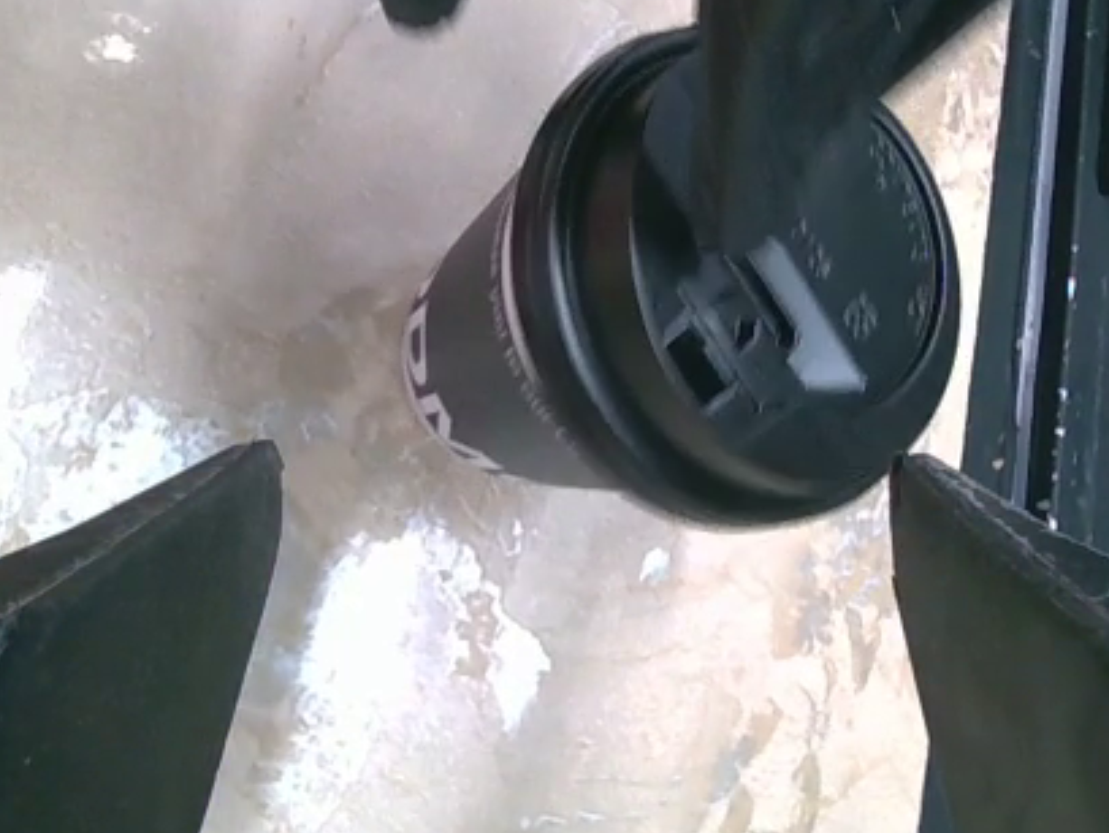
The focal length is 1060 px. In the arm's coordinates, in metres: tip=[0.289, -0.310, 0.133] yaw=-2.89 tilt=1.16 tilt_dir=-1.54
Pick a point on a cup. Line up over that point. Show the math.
Cup: pixel (565, 351)
Going straight down, the gripper lands at: (371, 523)
Gap right in the picture ≈ 0.000 m
Gap up in the picture ≈ 0.019 m
Picture right, in the arm's axes = (cos(yaw), sin(yaw)) = (cos(-2.89), sin(-2.89)) = (-0.969, -0.249)
Picture up, in the arm's axes = (-sin(yaw), cos(yaw)) = (0.249, -0.969)
Move = gap right × picture right + gap up × picture up = 0.000 × (-0.969, -0.249) + 0.019 × (0.249, -0.969) = (0.005, -0.018) m
Goal = tip + move = (0.289, -0.310) + (0.005, -0.018) = (0.294, -0.328) m
Length of the move = √(0.005² + (-0.018)²) = 0.019 m
Already lined up (within 0.02 m)? 0.019 < 0.02, so yes
